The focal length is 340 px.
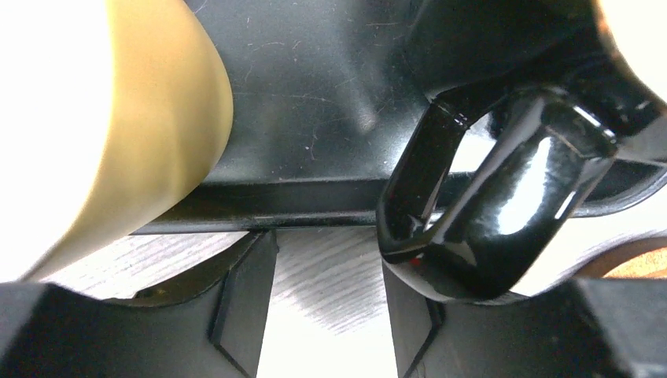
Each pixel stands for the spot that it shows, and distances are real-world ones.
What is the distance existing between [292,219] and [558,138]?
9.9 centimetres

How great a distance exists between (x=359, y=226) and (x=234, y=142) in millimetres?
65

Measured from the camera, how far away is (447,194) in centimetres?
14.3

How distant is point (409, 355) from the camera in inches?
3.66

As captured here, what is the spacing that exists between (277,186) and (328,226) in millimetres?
28

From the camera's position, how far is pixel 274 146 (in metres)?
0.142

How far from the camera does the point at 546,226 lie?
6.5 centimetres

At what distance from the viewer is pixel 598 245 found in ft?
0.506

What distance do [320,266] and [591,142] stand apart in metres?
0.115

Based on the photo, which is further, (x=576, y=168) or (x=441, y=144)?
(x=441, y=144)

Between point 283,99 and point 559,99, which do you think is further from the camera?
point 283,99

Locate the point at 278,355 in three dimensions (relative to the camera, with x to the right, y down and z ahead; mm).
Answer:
(-26, 78, 161)

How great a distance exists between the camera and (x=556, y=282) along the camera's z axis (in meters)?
0.157

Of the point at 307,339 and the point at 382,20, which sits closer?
the point at 382,20

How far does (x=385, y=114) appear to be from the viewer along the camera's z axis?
0.456 feet

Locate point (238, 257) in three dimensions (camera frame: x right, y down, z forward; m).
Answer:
(-0.028, 0.020, 0.102)

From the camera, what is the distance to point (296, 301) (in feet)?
0.514

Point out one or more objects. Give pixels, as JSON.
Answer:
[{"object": "cream-yellow cup", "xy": [118, 118]}]
